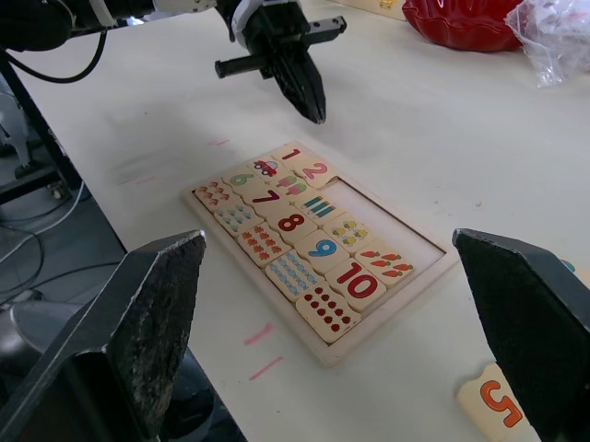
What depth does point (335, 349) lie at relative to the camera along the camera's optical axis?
0.690ft

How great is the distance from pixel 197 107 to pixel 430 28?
36.1cm

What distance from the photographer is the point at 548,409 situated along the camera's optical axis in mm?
67

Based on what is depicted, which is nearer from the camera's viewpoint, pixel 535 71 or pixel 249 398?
pixel 249 398

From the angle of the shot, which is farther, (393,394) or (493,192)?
(493,192)

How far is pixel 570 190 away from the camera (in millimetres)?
302

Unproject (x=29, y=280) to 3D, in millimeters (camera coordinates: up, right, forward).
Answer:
(-205, -881, 1167)

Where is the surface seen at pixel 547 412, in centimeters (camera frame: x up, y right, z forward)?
(-3.7, 4.8, 6.7)

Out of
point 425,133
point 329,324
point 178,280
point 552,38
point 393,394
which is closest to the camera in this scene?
point 178,280

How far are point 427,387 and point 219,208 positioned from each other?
0.651 feet

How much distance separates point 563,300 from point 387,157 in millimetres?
296

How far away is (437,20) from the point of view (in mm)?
503

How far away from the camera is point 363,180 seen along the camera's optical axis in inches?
12.67

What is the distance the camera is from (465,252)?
3.77 inches

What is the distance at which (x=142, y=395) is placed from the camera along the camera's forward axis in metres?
0.064

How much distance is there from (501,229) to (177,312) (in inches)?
10.55

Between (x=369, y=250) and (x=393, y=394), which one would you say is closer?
(x=393, y=394)

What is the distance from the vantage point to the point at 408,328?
219 millimetres

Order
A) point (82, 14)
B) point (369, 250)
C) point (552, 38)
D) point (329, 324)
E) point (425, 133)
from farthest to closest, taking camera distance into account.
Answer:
point (552, 38), point (425, 133), point (82, 14), point (369, 250), point (329, 324)

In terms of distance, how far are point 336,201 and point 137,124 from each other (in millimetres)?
261

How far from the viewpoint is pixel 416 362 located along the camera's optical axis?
0.204 meters

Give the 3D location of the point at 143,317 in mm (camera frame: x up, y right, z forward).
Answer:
(-18, -28, 65)

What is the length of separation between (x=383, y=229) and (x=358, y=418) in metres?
0.138
